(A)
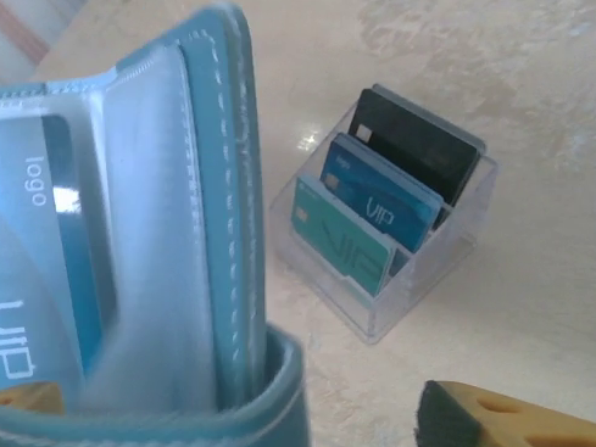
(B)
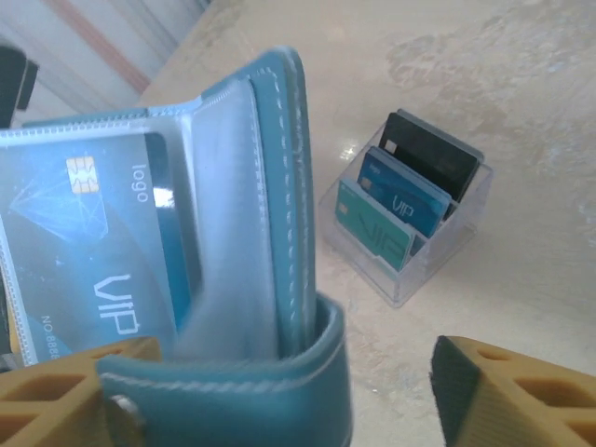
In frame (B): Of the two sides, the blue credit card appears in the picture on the right.
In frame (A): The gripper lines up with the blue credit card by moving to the right.
